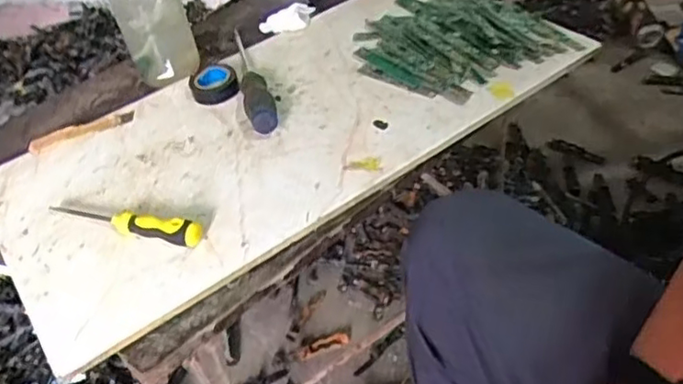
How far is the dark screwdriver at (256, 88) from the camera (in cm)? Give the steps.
Edge pixels: (237, 29), (256, 131)
Real size across the line of sight ≈ 11.8 cm
Size in the image = √((256 − 237)² + (131 − 29)²) = 104 px
Focal length ≈ 640 px
Distance = focal length × real size ÷ size in the image = 640 × 11.8 ÷ 104 = 72.6 cm
